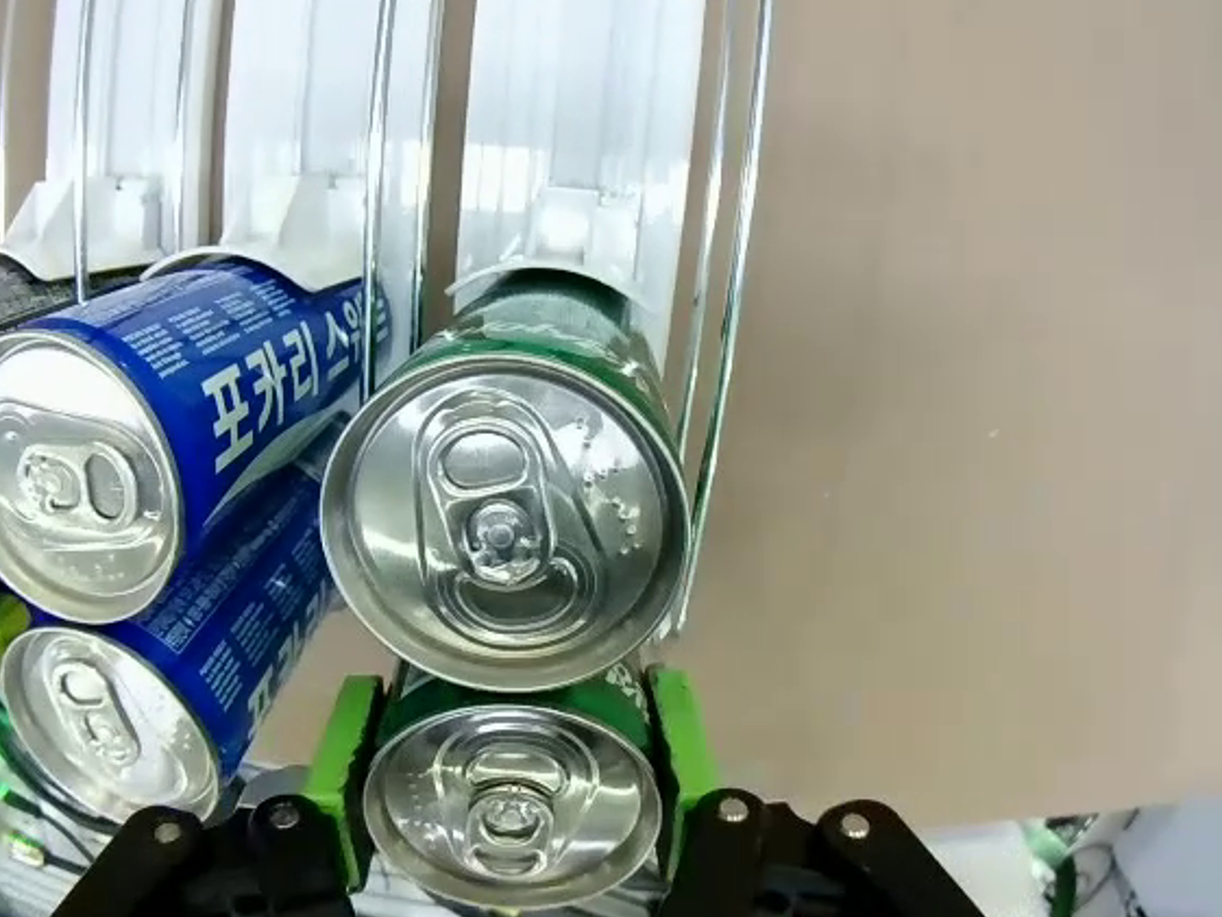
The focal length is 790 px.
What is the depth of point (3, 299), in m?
0.161
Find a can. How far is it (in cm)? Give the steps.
Pixel: (519, 565)
Endpoints: (323, 529), (672, 447)
Size in pixels = √((672 - 323)² + (529 - 447)²) = 359 px
Actual size ≈ 4.9 cm
Distance = focal length · actual size / size in pixels = 790 · 4.9 / 359 = 10.8 cm
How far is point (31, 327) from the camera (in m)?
0.106
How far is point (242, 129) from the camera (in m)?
0.216
